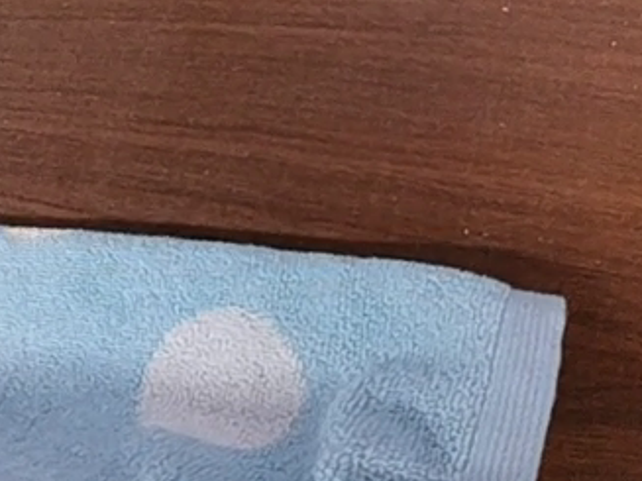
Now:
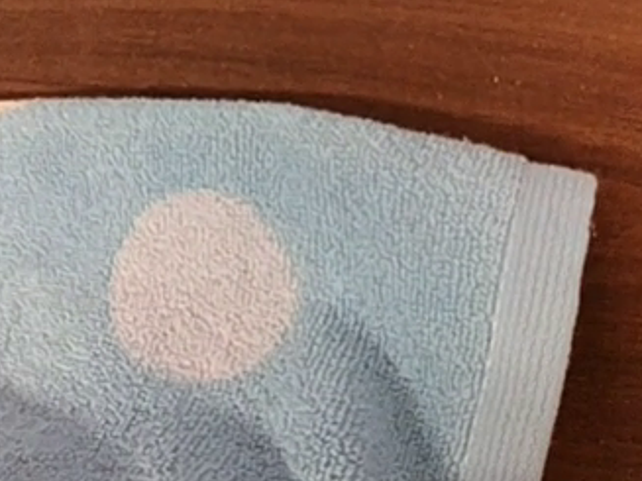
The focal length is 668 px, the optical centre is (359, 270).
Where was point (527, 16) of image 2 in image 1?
[494, 173]
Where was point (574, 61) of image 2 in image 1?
[533, 215]
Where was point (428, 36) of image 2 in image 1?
[409, 190]
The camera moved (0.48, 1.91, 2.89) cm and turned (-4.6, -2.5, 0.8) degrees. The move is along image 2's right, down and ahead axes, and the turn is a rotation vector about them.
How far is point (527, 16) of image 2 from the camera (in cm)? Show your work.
In image 1: (494, 173)
Lens distortion: too large to triangulate
Estimated depth ≈ 15.2 cm
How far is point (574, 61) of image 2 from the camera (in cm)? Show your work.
In image 1: (533, 215)
Lens distortion: too large to triangulate
Estimated depth ≈ 14.8 cm
